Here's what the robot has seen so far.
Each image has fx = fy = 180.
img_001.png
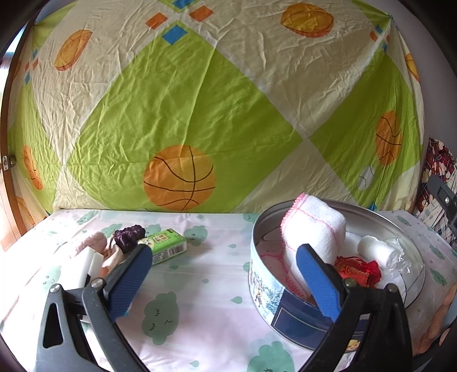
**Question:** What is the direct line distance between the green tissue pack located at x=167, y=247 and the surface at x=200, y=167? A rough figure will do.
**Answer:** About 16 centimetres

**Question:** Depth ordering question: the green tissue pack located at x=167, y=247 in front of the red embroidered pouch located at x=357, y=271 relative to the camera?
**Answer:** Nope

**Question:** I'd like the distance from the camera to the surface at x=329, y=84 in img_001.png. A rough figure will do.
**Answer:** About 25 centimetres

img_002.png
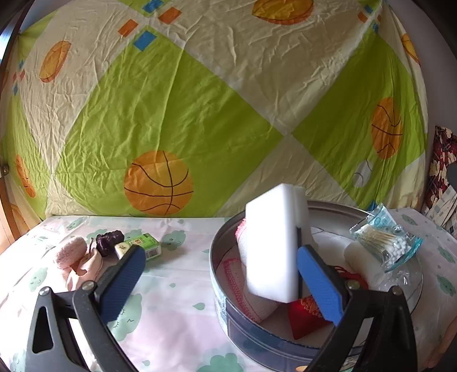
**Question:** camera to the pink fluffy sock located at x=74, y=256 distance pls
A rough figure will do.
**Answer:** About 19 centimetres

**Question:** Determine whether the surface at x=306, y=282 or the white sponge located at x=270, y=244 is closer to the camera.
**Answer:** The surface at x=306, y=282

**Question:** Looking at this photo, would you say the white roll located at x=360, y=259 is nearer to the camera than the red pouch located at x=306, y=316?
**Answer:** Nope

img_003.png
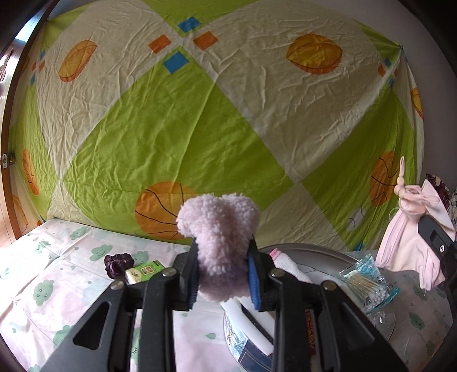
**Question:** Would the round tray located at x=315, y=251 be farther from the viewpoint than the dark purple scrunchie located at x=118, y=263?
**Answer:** Yep

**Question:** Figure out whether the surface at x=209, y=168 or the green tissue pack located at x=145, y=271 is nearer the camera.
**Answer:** The green tissue pack located at x=145, y=271

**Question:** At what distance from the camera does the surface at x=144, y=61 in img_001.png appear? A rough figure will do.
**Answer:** About 23 centimetres

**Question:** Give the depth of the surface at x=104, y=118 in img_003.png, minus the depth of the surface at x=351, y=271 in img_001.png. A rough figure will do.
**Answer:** 11 centimetres

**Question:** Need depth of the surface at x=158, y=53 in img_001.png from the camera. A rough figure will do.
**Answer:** About 23 centimetres

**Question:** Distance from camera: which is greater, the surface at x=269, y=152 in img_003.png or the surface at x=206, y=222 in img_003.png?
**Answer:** The surface at x=269, y=152 in img_003.png

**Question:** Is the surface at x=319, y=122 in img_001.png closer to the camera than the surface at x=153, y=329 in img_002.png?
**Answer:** Nope

